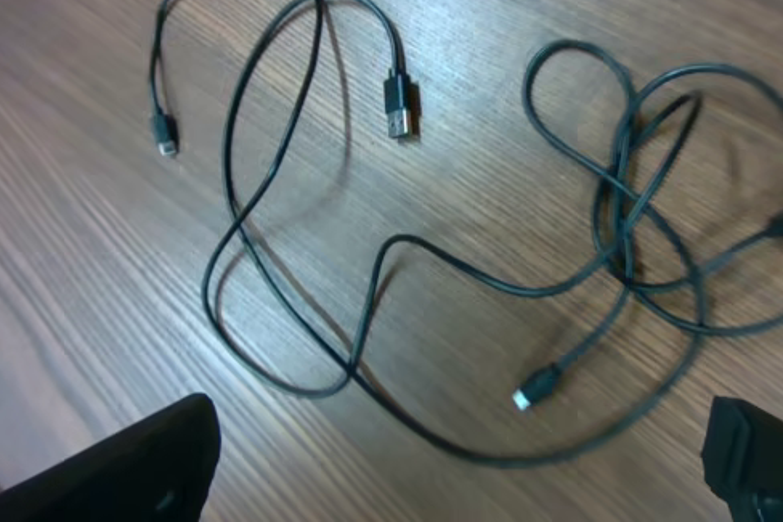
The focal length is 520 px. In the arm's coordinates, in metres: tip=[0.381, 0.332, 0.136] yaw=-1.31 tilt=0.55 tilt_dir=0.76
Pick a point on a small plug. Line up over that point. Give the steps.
Small plug: pixel (536, 387)
Going straight down, the gripper lands at: (562, 325)
Gap right in the picture ≈ -0.010 m
Gap up in the picture ≈ -0.027 m
Picture right, in the arm's axes = (cos(yaw), sin(yaw)) = (cos(-1.31), sin(-1.31)) = (0.258, -0.966)
Picture up, in the arm's axes = (-sin(yaw), cos(yaw)) = (0.966, 0.258)
Move = gap right · picture right + gap up · picture up = -0.010 · (0.258, -0.966) + (-0.027) · (0.966, 0.258) = (-0.029, 0.003) m
Target = tip + move = (0.381, 0.332) + (-0.029, 0.003) = (0.352, 0.335) m
Distance to move = √((-0.029)² + 0.003²) = 0.029 m
Lined up before the move (within 0.02 m)? 0.029 ≥ 0.02, so no
